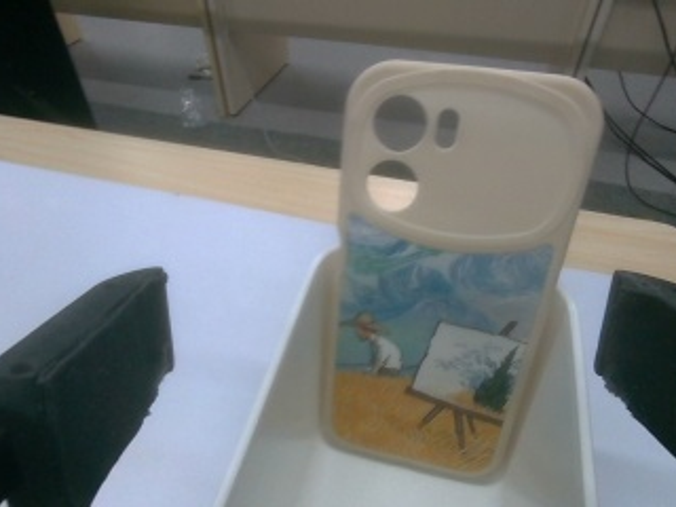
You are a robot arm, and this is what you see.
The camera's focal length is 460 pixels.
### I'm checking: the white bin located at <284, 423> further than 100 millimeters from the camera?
Yes

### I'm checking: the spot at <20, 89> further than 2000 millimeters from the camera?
No

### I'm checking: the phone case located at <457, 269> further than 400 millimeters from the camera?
No

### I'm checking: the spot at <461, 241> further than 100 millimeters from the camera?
Yes

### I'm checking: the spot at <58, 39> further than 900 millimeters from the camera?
Yes

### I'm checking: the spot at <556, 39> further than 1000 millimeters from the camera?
Yes

